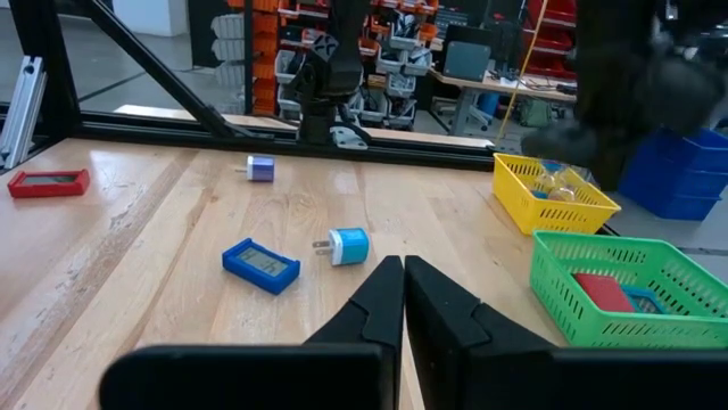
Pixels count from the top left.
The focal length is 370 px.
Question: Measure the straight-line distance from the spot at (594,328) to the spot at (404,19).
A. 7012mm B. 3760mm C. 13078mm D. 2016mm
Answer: D

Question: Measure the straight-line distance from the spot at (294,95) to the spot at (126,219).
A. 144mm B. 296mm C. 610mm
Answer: B

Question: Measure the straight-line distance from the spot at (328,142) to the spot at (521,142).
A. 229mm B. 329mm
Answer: B

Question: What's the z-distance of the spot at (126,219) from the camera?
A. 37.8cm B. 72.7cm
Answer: A

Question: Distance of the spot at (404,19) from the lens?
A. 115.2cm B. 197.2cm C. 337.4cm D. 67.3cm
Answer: B

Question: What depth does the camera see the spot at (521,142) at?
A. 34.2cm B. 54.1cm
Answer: A

